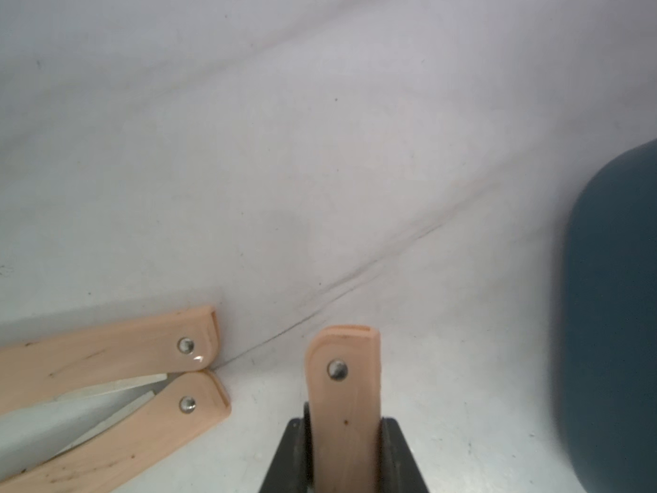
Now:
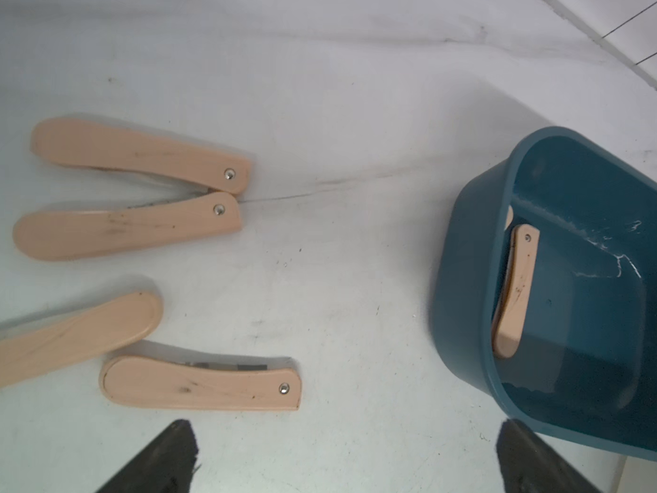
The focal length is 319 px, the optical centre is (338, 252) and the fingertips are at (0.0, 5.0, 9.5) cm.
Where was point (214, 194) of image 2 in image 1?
[175, 383]
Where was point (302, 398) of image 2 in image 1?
out of view
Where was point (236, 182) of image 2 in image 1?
[199, 351]
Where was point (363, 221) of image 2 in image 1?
[413, 319]
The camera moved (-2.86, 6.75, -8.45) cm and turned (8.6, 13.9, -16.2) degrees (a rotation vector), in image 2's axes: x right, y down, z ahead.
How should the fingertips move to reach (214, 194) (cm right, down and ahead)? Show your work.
Same point in image 1: (175, 383)
Lens distortion: small
Corrected for the turn = (175, 383) rotated by (-8.6, -13.9, 16.2) degrees = (-7, 397)
Disparity in x = -7 − 214 = -221 px
Pixels from centre = -7 − 338 = -345 px
Depth = (focal length × move right − pixels from centre × move ahead) ÷ disparity = (319 × (-2.86) − (-345) × (-8.45)) ÷ (-221) = (-912.34 − 2915.25) ÷ (-221) = -3827.59 ÷ (-221) = 17.3 cm
Right of the camera ≈ -6.8 cm
Down from the camera ≈ -3.0 cm
From the fingertips = (right, down, depth) − fingertips = (-6.8, -3.0, 17.3) − (0.0, 5.0, 9.5) = (-6.8, -8.0, 7.8) cm
If I closed now, would that point be between the fingertips? no
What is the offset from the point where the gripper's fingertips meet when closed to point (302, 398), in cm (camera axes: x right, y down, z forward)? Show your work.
Same point in image 1: out of view, so can't triangulate
Depth by eye ≈ 19.0 cm
Right of the camera ≈ -2.1 cm
Down from the camera ≈ 8.1 cm
From the fingertips = (right, down, depth) − fingertips = (-2.1, 8.1, 19.0) − (0.0, 5.0, 9.5) = (-2.1, 3.1, 9.5) cm
If I closed now, would that point be between the fingertips? no
